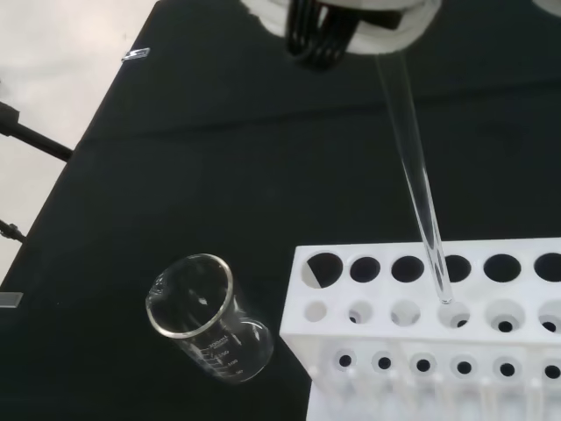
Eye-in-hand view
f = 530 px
(1) How far into the scene is pixel [2, 270], counting from the camera?
(1) 19450 mm (2) 1888 mm (3) 8938 mm (4) 4108 mm
Solution: 2
(2) What distance separates the white test tube rack near [437, 332] from the camera?
(1) 322 mm (2) 622 mm
Solution: 1
(3) Can you tell how far pixel [323, 96] is from the camera?
(1) 1214 mm (2) 177 mm (3) 336 mm (4) 639 mm
Solution: 4
